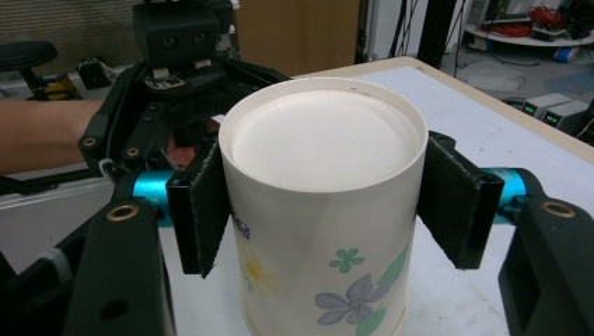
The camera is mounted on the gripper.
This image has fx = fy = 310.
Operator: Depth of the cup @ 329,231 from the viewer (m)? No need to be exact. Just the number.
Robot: 0.07
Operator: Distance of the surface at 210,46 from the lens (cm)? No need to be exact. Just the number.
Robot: 18
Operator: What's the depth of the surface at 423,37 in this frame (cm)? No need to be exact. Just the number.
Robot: 129
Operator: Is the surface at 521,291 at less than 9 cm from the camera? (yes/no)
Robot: Yes.
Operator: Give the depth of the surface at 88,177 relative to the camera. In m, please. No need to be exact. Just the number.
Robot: 1.28
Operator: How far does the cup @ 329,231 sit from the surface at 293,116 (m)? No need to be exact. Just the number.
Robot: 0.04
